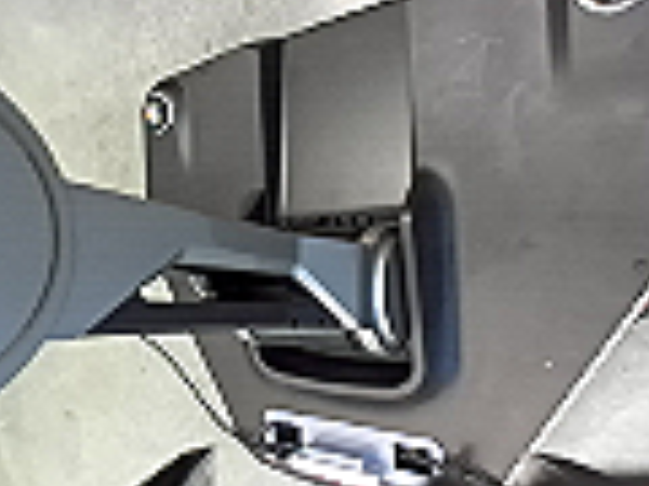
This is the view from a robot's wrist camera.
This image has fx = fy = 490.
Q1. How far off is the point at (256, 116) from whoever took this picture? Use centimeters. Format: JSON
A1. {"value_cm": 59.3}

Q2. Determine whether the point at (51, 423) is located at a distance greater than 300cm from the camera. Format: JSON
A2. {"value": false}

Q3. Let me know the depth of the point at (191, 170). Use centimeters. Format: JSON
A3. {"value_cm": 64.7}

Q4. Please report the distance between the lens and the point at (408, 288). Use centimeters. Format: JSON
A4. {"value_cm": 45.1}

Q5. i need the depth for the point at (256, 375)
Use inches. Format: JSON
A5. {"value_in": 23.7}

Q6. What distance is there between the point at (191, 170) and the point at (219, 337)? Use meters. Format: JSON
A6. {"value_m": 0.225}

